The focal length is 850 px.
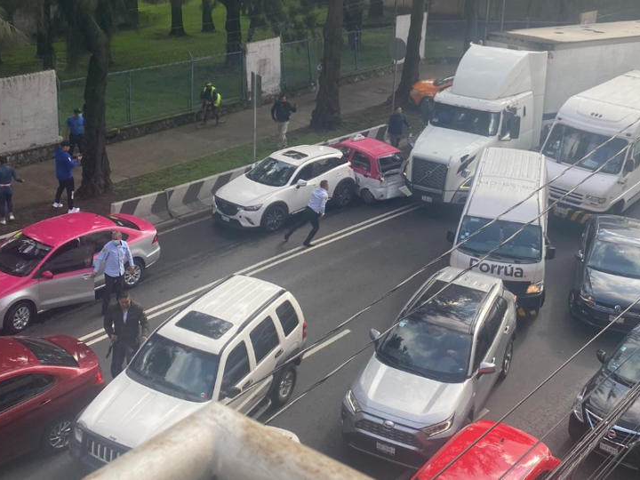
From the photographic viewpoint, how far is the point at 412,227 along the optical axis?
67.6 ft

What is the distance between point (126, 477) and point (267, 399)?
29.8 feet

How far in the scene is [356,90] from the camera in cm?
3372

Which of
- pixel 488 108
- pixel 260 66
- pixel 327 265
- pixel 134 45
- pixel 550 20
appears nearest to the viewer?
pixel 327 265

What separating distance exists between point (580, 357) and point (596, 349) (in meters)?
0.50

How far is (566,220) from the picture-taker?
20.7m

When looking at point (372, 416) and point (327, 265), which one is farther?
point (327, 265)

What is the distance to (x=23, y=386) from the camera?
11180 millimetres

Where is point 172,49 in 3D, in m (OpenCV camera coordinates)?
(-6.79, -8.81, 39.36)

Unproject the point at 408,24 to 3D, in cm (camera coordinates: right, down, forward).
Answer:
(372, -906, 3551)

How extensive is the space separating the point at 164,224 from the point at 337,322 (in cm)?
634

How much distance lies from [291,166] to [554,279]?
6.64 metres

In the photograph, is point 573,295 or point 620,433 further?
point 573,295

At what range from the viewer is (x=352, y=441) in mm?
11633

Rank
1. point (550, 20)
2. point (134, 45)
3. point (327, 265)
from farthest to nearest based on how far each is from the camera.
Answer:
point (550, 20)
point (134, 45)
point (327, 265)

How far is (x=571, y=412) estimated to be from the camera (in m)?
12.4

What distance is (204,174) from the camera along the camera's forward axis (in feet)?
76.1

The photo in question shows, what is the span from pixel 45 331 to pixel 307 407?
206 inches

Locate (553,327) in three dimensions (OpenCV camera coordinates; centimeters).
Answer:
(445, 167, 1604)

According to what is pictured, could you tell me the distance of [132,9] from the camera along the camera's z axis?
33.7 m

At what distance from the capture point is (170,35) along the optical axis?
42.7m

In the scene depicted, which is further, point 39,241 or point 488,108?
point 488,108

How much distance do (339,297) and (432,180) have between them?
5.73 m
